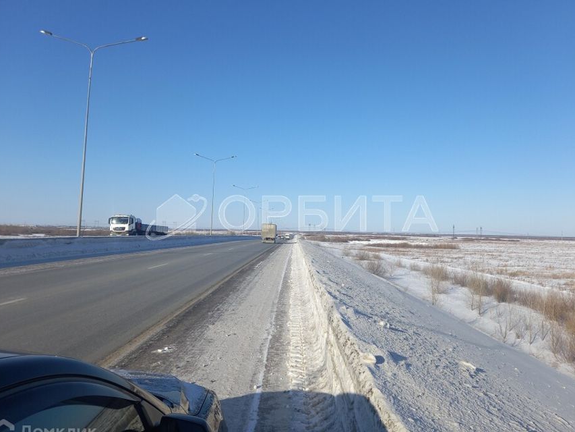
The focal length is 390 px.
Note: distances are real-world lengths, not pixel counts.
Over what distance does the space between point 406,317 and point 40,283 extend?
10634 mm

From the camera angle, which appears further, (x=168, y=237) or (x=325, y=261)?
(x=168, y=237)

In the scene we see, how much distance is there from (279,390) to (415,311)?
5.66 metres

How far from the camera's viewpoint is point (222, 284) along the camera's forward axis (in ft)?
43.2

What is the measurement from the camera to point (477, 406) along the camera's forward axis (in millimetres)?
3653

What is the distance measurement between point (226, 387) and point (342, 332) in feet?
5.24

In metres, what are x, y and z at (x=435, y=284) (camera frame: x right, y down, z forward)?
(6.14, 2.86, 16.01)

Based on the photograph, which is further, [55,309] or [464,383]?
[55,309]

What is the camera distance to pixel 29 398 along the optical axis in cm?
150

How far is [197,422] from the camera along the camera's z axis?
2.03 meters

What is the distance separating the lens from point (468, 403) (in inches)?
144

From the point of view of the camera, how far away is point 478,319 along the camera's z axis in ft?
36.4

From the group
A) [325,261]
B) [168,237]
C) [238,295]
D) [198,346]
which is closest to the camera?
[198,346]

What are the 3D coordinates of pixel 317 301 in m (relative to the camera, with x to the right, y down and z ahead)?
(0.64, 1.84, 8.31)

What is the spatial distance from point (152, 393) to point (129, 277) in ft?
40.2

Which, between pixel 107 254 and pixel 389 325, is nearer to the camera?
pixel 389 325

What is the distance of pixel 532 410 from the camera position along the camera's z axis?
12.9ft

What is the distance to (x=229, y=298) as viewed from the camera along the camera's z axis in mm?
10579

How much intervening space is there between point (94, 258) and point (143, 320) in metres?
15.2

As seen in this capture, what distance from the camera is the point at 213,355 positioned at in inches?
230

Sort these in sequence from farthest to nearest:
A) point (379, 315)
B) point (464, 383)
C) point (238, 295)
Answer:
1. point (238, 295)
2. point (379, 315)
3. point (464, 383)

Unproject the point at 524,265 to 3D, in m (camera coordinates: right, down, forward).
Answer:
(18.18, 3.84, 29.51)

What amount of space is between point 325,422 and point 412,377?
40.1 inches
